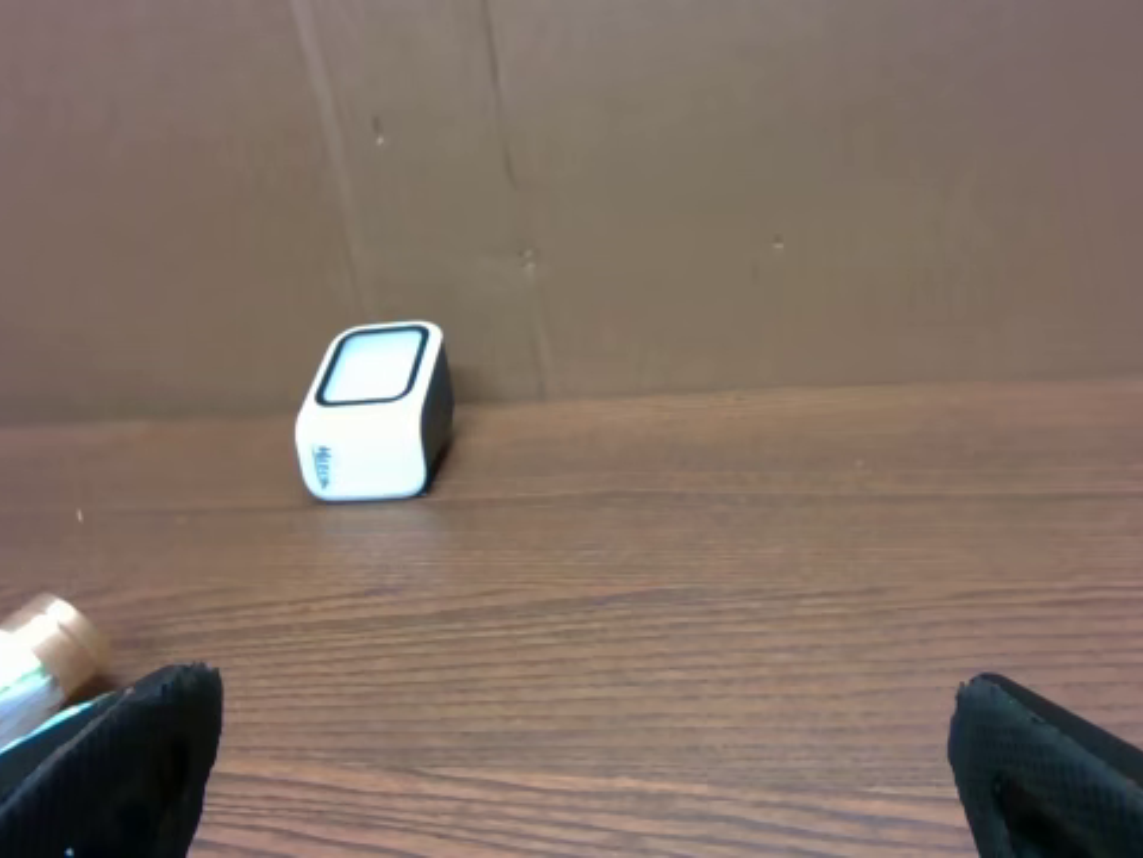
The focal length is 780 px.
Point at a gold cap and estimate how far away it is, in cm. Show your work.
Position in the image: (51, 628)
Endpoints: (26, 606), (93, 674)
Apparent size = sqrt((93 - 26)^2 + (674 - 606)^2) = 95 px
Physical size ≈ 4.5 cm
Distance from the camera = focal length * physical size / apparent size = 780 * 4.5 / 95 = 36.9 cm
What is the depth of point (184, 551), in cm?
50.6
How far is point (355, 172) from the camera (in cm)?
61.0
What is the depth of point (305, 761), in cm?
33.3
